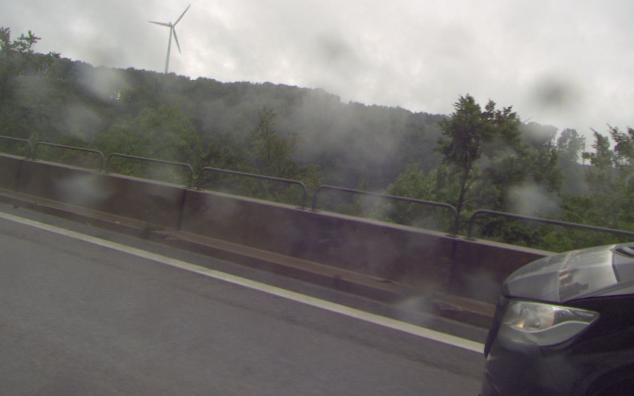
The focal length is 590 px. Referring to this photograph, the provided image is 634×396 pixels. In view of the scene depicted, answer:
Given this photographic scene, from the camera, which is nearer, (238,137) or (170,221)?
(170,221)

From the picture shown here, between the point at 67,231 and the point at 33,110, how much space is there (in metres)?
28.1

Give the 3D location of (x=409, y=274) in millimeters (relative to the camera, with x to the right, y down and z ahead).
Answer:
(1239, 979, 7765)

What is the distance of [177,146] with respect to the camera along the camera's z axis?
103 ft

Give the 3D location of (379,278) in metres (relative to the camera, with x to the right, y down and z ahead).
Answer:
(0.87, 1.06, 8.03)

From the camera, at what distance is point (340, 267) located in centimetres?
845

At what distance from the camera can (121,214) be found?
441 inches

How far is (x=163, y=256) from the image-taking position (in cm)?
846

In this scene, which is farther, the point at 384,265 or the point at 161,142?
the point at 161,142

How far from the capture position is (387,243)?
7997mm

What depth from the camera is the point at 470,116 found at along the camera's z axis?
1444cm

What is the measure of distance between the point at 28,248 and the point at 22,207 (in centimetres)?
417

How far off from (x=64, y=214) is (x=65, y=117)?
1029 inches

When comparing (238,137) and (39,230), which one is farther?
(238,137)

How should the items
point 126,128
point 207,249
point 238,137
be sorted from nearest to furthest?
point 207,249 < point 238,137 < point 126,128

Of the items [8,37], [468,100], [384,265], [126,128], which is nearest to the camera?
[384,265]

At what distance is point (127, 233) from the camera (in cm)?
1006

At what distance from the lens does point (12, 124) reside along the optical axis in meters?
31.9

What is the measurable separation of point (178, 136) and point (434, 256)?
25692mm

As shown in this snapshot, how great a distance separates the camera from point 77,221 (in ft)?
35.5

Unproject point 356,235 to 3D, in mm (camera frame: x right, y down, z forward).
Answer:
(559, 507, 8329)

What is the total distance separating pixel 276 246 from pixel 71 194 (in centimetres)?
526

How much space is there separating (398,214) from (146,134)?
1905 cm
